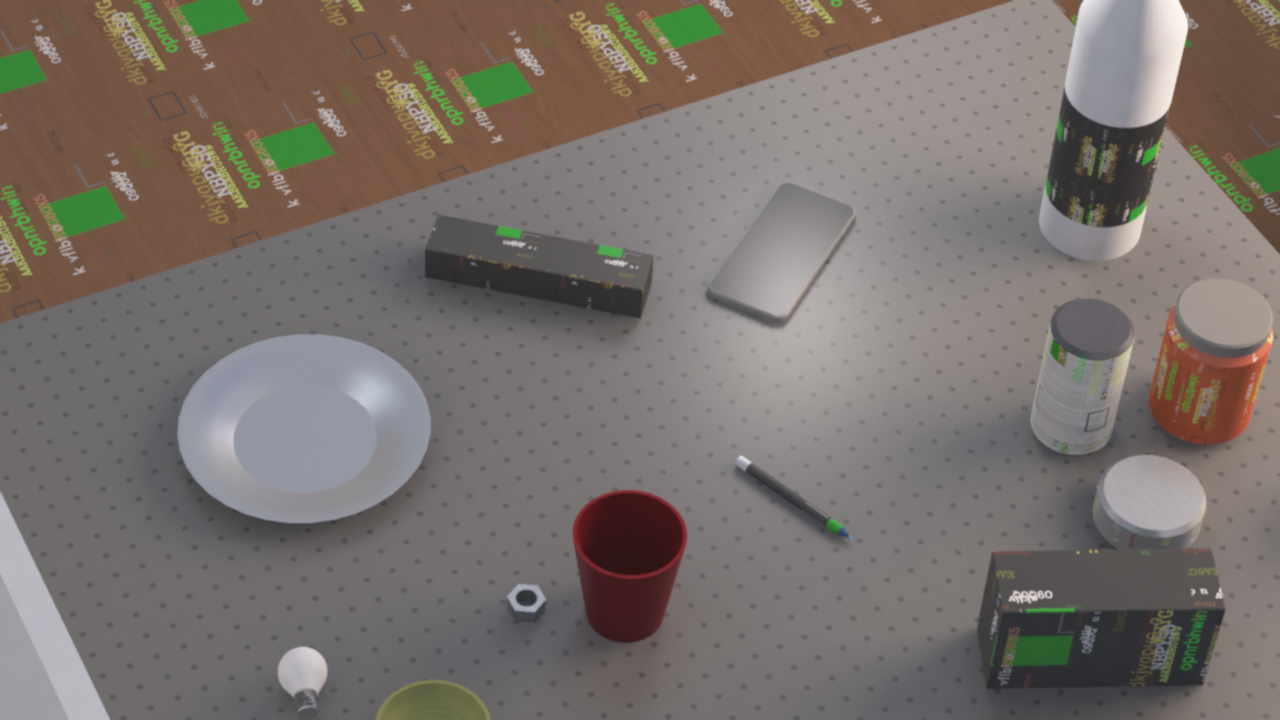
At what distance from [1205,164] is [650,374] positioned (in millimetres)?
1621

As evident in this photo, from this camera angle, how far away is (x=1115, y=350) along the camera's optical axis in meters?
2.368

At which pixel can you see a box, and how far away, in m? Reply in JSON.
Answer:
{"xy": [1099, 618], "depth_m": 2.234}

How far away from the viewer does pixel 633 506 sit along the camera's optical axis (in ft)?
7.523

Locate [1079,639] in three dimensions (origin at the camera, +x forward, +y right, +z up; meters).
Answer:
(2.251, 0.325, -0.206)

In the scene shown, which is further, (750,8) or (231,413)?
(750,8)

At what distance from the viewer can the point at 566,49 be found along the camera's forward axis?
4.021 metres

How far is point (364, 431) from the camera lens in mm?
2434

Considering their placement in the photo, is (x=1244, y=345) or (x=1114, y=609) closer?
(x=1114, y=609)

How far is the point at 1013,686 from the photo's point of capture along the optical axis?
229.0cm

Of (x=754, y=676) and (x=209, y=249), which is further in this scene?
(x=209, y=249)

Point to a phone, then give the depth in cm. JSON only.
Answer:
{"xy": [781, 252], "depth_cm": 258.5}

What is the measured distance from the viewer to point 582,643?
2304 mm

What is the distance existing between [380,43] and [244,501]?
5.680 feet

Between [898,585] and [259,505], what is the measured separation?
1.636ft

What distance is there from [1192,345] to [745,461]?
36.3 cm

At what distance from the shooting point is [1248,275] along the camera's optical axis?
8.537ft

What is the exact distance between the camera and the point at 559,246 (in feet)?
8.335

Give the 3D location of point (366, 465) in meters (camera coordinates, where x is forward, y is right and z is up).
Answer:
(2.410, -0.216, -0.083)
